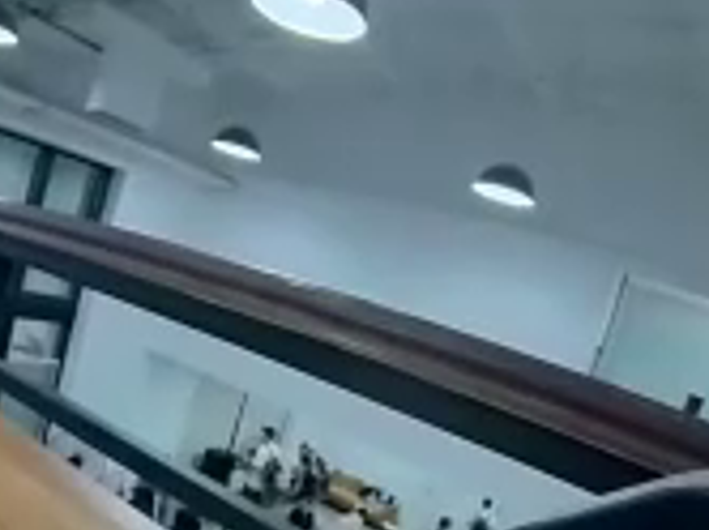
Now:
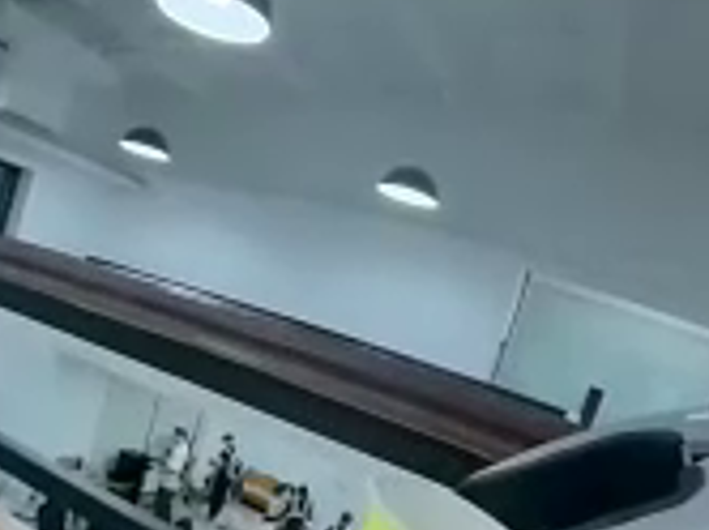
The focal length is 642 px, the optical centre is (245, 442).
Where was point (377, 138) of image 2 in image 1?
[473, 136]
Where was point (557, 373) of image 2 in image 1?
[659, 374]
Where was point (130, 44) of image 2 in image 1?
[222, 44]
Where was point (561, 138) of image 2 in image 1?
[660, 136]
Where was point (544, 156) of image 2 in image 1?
[643, 154]
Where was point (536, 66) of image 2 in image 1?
[633, 61]
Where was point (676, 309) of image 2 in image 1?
out of view
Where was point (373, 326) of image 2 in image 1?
[466, 328]
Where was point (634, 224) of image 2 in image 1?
out of view
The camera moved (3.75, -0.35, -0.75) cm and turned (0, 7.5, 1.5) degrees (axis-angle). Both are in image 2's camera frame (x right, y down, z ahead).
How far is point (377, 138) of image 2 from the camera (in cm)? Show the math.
Same point in image 1: (473, 136)
Lens distortion: too large to triangulate
Depth: about 558.4 cm
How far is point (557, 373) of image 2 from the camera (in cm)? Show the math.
Same point in image 1: (659, 374)
Lens distortion: too large to triangulate
Depth: about 564.0 cm
